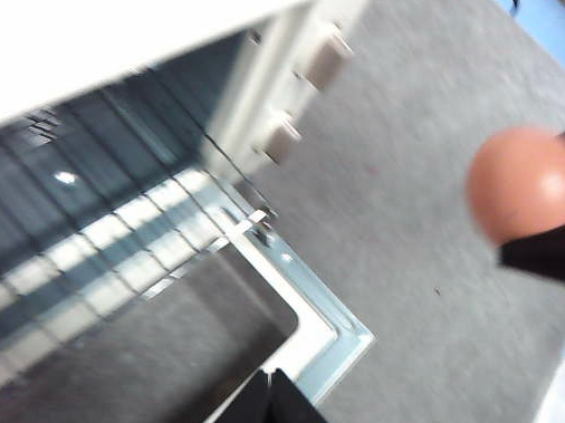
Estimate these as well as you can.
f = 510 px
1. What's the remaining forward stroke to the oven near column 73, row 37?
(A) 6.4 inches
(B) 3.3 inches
(B) 3.3 inches
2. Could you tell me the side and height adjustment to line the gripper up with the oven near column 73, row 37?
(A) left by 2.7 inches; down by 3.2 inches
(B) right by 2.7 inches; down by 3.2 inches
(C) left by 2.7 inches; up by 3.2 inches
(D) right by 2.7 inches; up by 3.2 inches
(C) left by 2.7 inches; up by 3.2 inches
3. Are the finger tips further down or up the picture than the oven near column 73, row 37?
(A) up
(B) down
(B) down
